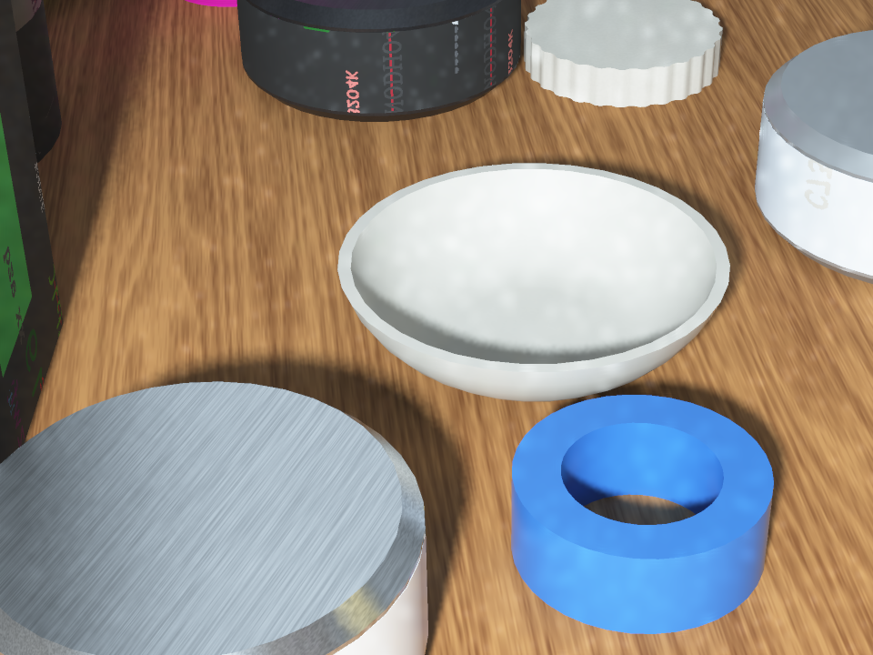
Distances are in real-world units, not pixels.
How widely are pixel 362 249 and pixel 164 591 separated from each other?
13.6cm

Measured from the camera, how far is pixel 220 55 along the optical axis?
556 mm

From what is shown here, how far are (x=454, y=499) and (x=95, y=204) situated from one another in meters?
0.158

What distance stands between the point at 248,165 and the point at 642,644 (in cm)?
21.0

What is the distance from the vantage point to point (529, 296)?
0.433 metres

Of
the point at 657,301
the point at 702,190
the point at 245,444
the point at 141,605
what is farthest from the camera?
the point at 702,190

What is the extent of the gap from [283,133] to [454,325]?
0.379 feet

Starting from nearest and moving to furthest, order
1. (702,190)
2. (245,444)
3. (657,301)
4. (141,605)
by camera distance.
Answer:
(141,605) < (245,444) < (657,301) < (702,190)

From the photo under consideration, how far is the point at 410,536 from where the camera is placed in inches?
12.49

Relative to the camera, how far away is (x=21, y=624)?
298 mm

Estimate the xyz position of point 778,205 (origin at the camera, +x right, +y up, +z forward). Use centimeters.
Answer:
(8.6, 3.1, 45.1)

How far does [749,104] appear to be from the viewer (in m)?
0.523

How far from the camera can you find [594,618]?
0.344m

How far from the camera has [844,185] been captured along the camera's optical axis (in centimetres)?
42.9

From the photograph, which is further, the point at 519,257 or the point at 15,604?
the point at 519,257

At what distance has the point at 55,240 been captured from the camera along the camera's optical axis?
466mm

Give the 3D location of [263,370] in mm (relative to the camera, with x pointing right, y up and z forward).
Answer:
(-40, -10, 416)

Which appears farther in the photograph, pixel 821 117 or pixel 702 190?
pixel 702 190

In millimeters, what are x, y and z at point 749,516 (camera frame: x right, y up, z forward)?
(60, -36, 342)

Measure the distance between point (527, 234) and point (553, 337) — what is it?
38 mm

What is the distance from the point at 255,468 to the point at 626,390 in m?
0.109

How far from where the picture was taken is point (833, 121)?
0.439m
